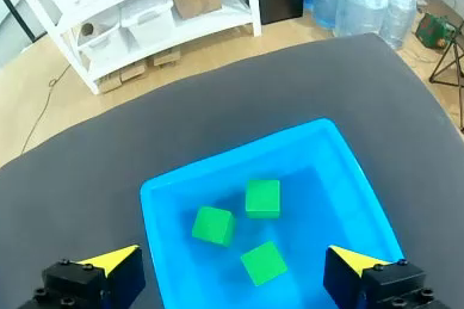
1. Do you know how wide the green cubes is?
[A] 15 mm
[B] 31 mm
B
